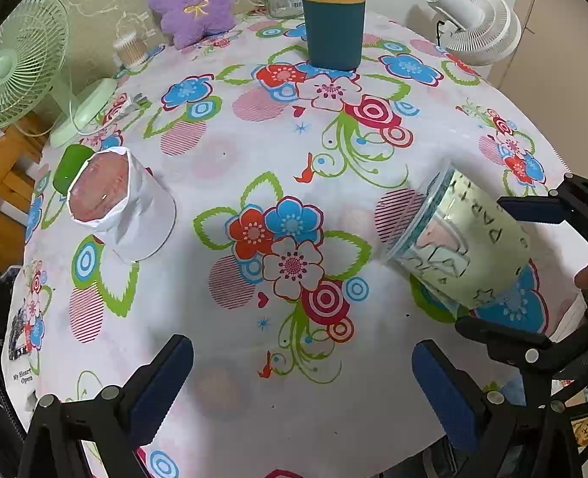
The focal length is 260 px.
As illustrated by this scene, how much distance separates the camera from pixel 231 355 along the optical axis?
0.528 ft

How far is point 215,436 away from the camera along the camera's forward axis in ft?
0.452

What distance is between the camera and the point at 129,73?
0.373m

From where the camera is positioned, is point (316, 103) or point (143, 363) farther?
point (316, 103)

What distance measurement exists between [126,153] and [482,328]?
243 mm

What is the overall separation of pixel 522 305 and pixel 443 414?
152 mm

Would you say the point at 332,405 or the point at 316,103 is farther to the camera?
the point at 316,103

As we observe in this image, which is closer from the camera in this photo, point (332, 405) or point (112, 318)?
point (332, 405)

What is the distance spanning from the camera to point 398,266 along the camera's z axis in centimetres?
17.3

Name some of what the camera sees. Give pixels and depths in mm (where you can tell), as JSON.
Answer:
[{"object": "green cup", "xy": [69, 169]}, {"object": "white paper-wrapped cup", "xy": [121, 208], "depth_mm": 143}, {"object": "purple plush toy", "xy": [190, 2]}, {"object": "green fan", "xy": [10, 57]}, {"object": "white fan", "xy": [478, 18]}]

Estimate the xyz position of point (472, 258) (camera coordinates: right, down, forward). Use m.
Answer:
(0.091, 0.008, 0.112)

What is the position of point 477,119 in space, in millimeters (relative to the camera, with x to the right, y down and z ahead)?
(206, -143, 225)

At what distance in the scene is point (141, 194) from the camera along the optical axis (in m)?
0.158

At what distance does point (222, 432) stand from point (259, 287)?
0.108 m

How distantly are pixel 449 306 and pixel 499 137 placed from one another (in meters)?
0.213

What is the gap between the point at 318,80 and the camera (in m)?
0.264

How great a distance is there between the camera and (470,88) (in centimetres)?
25.0

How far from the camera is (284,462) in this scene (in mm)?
127
